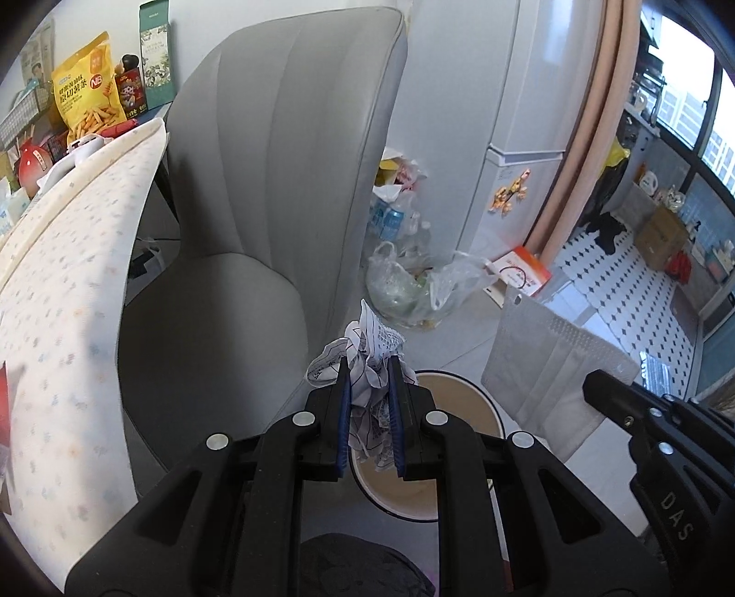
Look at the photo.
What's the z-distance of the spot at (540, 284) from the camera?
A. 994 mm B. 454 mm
A
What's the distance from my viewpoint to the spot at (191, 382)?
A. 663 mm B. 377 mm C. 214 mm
B
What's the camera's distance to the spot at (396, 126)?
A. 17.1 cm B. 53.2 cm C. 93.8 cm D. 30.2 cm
C
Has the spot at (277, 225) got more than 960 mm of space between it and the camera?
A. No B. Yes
A
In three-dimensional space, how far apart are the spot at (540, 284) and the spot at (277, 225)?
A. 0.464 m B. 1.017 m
B
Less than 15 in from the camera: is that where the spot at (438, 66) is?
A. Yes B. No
B
